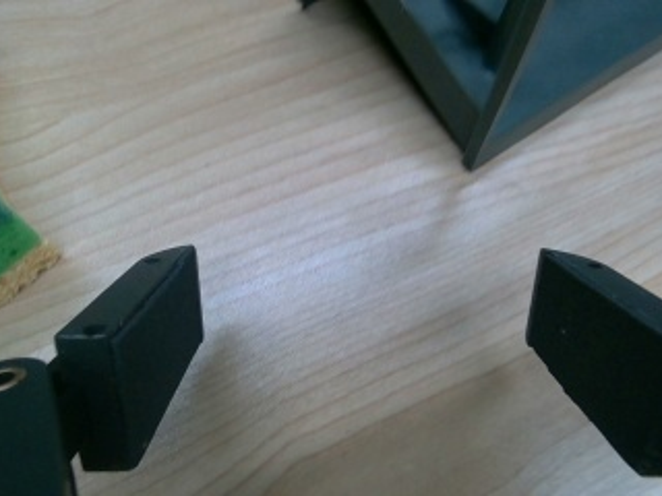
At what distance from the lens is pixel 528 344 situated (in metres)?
0.107

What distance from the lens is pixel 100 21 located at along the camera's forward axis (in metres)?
0.159

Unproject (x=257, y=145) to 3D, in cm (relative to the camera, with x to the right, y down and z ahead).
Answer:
(-2.2, -3.1, 13.6)

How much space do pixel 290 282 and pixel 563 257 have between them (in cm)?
6.3

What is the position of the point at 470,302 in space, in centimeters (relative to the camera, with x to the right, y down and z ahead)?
(3.6, 1.4, 11.6)

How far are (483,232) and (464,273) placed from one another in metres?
0.014

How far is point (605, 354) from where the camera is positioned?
0.239 ft

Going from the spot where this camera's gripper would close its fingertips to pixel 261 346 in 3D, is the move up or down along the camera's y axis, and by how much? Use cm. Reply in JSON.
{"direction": "down", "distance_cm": 1.7}

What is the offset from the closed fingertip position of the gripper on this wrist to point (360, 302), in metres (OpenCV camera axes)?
(0.000, 0.007, 0.002)

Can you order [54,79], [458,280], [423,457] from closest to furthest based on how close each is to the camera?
1. [423,457]
2. [458,280]
3. [54,79]

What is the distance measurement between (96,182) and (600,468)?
0.147 meters

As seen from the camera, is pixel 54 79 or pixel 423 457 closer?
pixel 423 457

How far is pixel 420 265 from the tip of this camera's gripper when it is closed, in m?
0.018

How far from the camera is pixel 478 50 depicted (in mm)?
127

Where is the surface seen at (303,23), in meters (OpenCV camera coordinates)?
(-0.010, -0.082, 0.163)

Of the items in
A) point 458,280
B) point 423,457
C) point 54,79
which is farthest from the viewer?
point 54,79

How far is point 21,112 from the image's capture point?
0.454 feet

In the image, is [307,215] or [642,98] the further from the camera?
[642,98]

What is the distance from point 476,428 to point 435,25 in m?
0.106

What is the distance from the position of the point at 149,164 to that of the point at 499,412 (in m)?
0.115

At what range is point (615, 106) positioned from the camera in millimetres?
150

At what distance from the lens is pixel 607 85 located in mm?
155

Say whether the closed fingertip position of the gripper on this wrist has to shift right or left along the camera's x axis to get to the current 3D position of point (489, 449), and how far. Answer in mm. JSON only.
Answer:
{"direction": "right", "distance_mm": 27}

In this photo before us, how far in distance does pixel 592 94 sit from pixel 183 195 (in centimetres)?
13.8

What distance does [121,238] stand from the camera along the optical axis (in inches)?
4.71

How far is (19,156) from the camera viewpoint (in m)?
0.131

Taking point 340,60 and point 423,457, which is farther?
point 340,60
